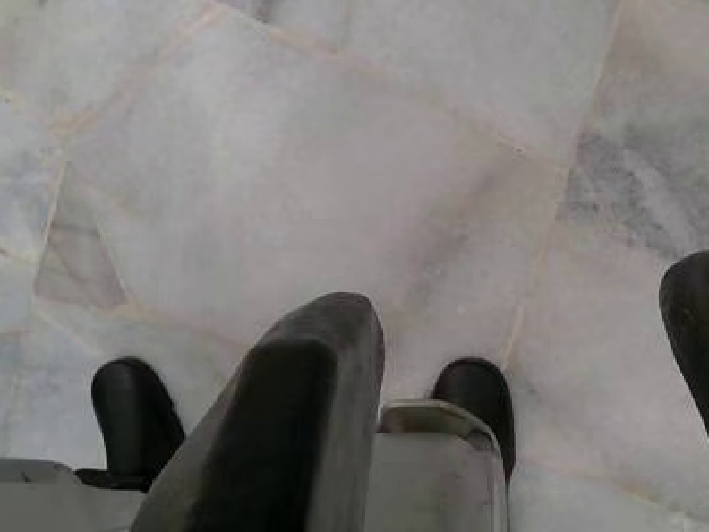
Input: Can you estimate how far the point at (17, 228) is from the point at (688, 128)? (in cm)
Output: 63.2
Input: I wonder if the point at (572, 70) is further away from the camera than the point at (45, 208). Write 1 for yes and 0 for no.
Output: 0
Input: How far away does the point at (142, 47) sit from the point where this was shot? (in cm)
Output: 70.0
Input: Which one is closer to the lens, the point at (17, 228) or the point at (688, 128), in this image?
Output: point at (688, 128)
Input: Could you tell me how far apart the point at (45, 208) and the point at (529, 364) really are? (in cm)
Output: 48.0
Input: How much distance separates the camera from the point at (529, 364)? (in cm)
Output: 63.4
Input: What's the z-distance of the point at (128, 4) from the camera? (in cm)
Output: 69.6
